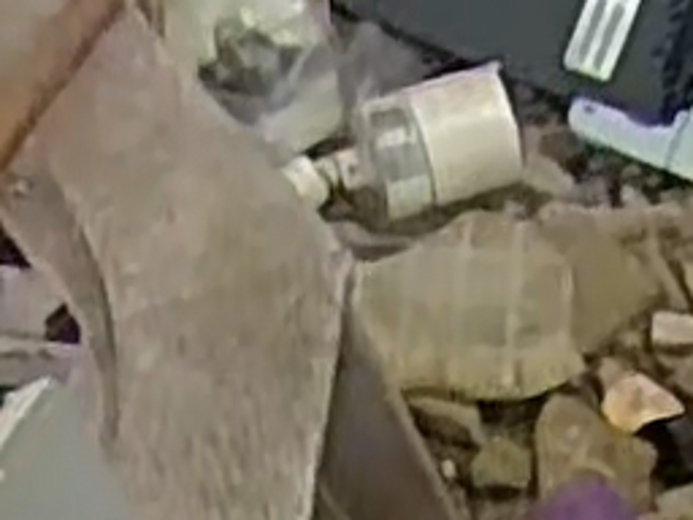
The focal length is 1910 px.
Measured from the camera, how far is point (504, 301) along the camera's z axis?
3.045ft

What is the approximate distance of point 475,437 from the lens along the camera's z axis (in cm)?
91.8

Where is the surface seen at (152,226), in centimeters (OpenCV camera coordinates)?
(-5.6, -1.0, 55.9)

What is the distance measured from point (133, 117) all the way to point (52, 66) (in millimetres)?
28

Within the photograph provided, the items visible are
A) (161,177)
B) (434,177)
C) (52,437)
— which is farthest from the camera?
(434,177)

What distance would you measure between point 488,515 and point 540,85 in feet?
0.754

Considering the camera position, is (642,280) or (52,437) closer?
(52,437)

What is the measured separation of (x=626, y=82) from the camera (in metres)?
0.988

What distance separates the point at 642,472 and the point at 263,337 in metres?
0.409

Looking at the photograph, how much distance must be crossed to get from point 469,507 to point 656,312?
0.136m

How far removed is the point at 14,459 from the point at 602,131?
63.4cm

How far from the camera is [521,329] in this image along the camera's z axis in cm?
92.1

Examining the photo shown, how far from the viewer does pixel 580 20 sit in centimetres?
99.4

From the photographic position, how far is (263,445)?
52.6 centimetres

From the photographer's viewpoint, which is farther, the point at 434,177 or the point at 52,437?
the point at 434,177

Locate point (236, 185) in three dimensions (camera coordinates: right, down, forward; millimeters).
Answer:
(-32, -22, 568)

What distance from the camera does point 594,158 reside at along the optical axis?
98.9 cm

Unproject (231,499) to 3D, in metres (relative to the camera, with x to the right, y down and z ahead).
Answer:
(-0.030, 0.064, 0.517)

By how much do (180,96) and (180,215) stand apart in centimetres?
4.4

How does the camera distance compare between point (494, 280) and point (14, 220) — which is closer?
point (14, 220)

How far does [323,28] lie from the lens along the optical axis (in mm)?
985

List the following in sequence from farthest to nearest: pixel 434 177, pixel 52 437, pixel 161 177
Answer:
pixel 434 177 → pixel 161 177 → pixel 52 437

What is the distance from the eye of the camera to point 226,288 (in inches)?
21.66
